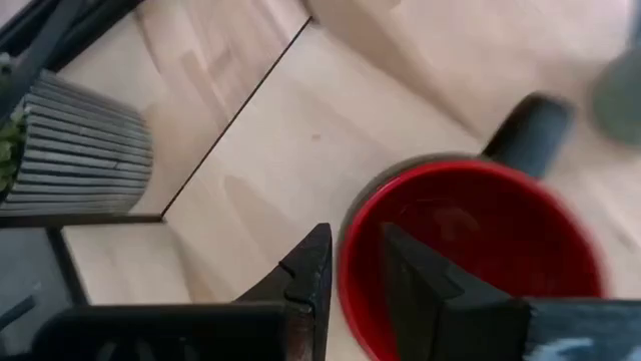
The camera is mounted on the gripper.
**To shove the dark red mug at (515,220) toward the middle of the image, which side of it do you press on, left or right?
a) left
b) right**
b)

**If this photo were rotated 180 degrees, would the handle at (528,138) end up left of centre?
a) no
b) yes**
b)

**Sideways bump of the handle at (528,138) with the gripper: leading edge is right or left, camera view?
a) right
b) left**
a)

